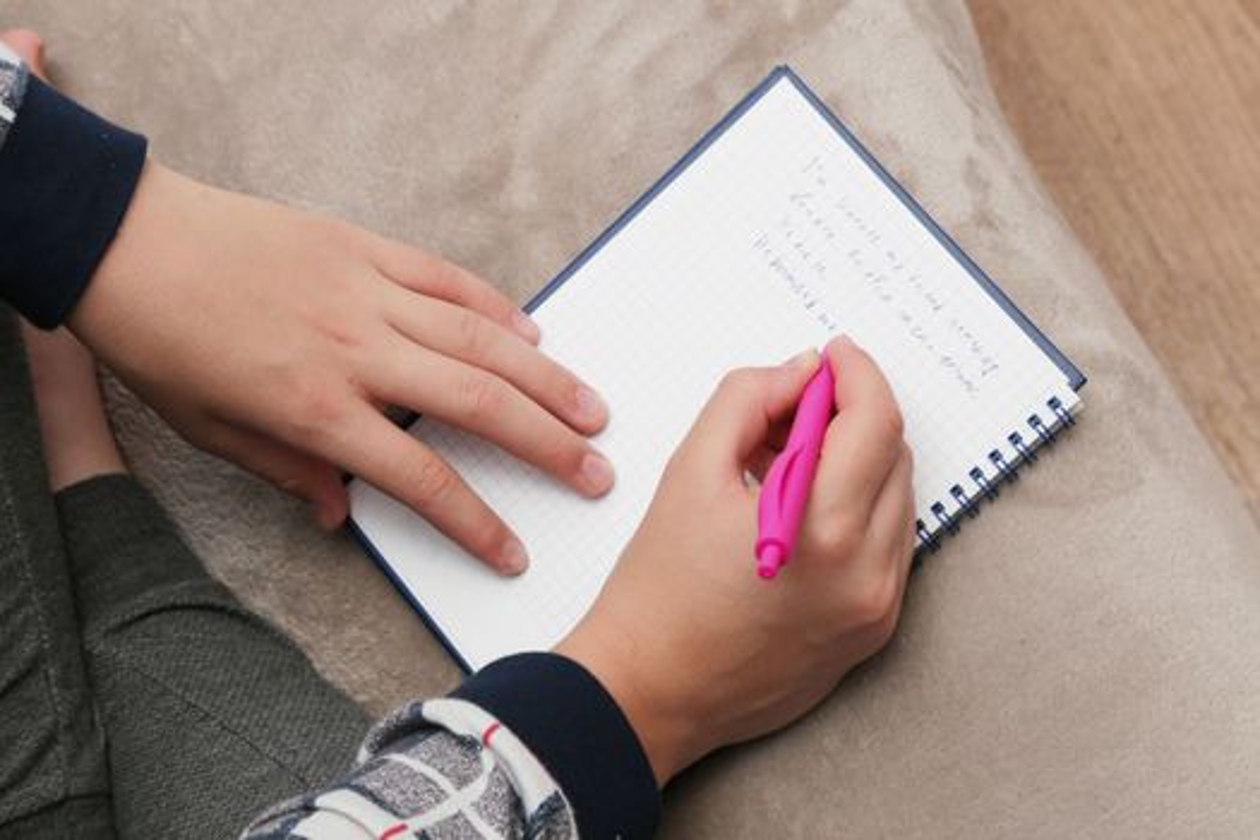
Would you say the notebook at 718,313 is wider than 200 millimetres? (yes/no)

no

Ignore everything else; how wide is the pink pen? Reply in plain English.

Maybe 13 millimetres.

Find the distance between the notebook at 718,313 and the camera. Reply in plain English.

I'd estimate 709 millimetres.

